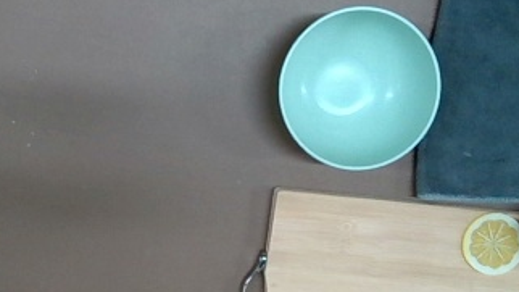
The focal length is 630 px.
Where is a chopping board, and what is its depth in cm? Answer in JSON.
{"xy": [368, 273], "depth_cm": 56.9}
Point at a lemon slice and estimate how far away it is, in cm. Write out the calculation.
Location: (494, 241)
Endpoints: (494, 213), (494, 275)
Apparent size = 275 - 213 = 62 px
True size ≈ 5.8 cm
Distance from the camera = focal length × true size / apparent size = 630 × 5.8 / 62 = 58.9 cm
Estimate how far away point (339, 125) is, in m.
0.549
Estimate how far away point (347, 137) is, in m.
0.543
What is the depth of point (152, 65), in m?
0.553
